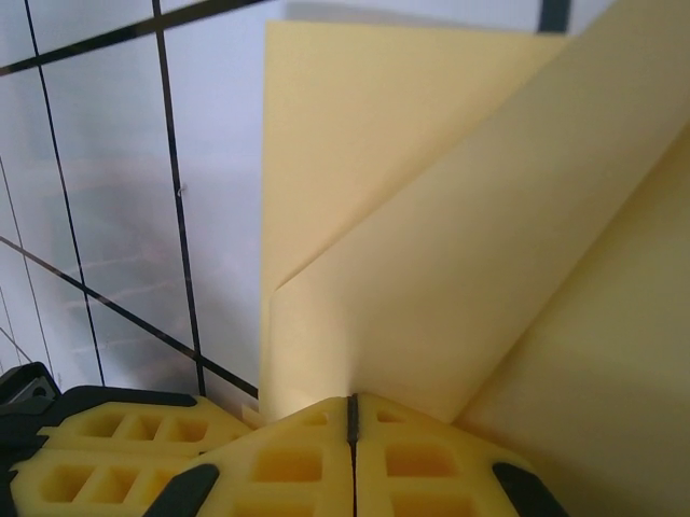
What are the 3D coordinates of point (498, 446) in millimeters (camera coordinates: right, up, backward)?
(25, -29, -67)

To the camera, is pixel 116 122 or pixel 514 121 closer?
pixel 514 121

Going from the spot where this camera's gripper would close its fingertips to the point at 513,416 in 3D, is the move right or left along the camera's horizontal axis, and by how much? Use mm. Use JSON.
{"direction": "right", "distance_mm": 27}

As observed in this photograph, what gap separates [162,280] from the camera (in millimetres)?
147

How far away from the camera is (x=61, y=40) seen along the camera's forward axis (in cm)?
15.3

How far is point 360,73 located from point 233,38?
0.038 m

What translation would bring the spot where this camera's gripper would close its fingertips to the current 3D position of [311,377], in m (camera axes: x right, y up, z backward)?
(-0.010, 0.006, -0.012)

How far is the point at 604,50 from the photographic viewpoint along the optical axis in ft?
0.170

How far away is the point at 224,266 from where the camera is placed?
0.389 feet

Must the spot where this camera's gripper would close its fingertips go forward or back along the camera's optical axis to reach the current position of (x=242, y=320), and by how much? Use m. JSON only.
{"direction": "forward", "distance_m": 0.027}

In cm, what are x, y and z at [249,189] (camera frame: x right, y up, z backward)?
(-2.3, 1.8, -10.3)

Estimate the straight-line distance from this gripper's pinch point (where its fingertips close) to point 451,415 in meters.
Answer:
0.023

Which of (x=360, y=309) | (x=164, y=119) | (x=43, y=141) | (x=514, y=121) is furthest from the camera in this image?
(x=43, y=141)

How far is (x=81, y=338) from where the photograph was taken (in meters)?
0.227

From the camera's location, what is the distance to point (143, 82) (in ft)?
0.405

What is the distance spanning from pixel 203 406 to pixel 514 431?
9.4 cm

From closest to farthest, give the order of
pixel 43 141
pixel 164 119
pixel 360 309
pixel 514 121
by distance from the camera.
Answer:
pixel 514 121 < pixel 360 309 < pixel 164 119 < pixel 43 141

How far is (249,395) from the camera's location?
12.7cm

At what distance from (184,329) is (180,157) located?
58 mm

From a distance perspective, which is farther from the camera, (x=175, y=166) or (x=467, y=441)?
(x=175, y=166)

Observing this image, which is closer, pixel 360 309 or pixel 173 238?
pixel 360 309

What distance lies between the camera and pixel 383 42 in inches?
2.79

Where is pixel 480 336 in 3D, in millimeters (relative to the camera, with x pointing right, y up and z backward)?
(23, -13, -72)

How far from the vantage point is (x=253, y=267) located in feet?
0.360

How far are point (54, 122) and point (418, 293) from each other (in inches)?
7.09
